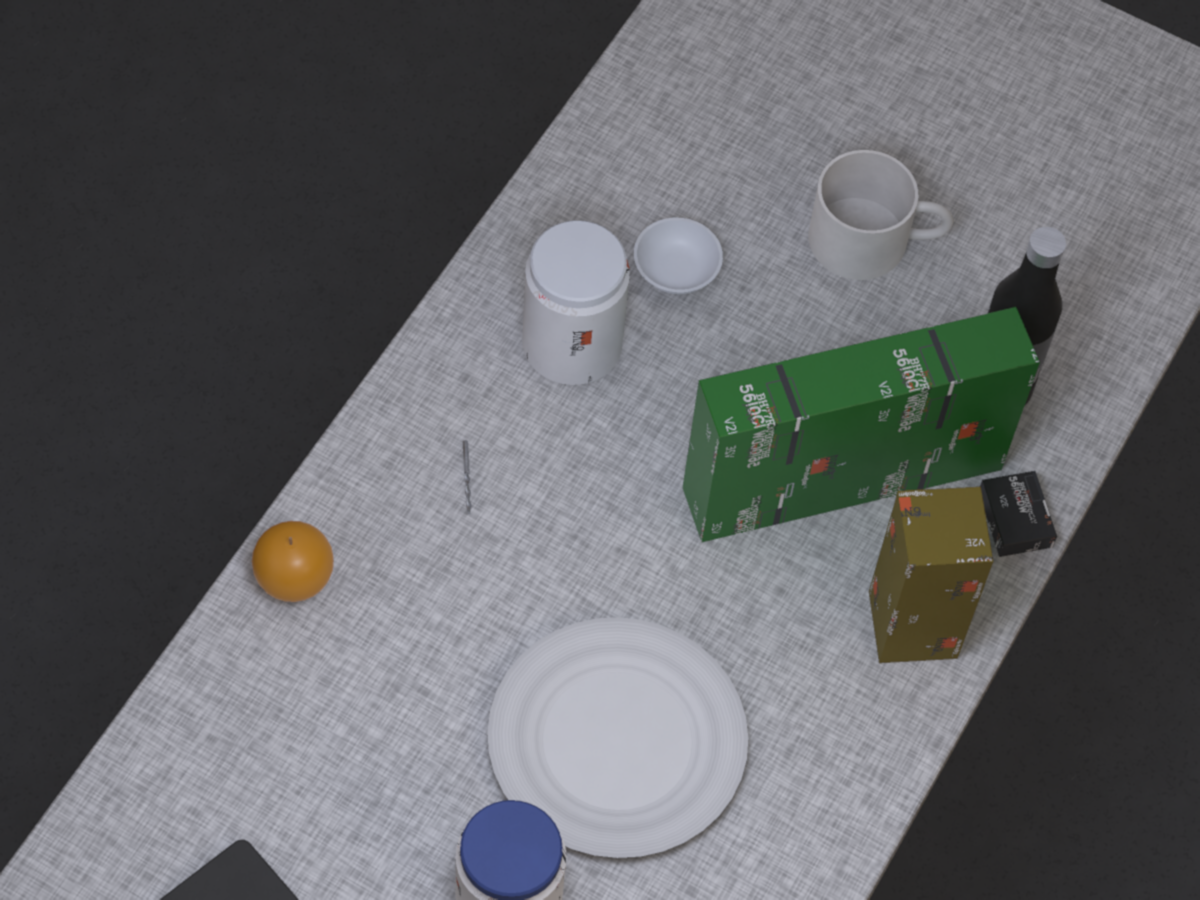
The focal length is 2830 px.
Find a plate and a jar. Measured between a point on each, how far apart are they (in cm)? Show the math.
Plate: at (619, 735), depth ~ 235.7 cm
Jar: at (510, 855), depth ~ 219.3 cm
Difference across the image ~ 11.5 cm
Depth difference = 235.7 - 219.3 = 16.4 cm
Straight-line distance = sqrt(difference across the image**2 + depth difference**2) = sqrt(11.5**2 + 16.4**2) = 20.0 cm
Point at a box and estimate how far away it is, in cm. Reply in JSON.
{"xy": [930, 574], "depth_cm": 226.3}
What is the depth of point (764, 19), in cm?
273.8
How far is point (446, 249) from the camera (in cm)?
340.9
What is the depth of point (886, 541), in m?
2.34
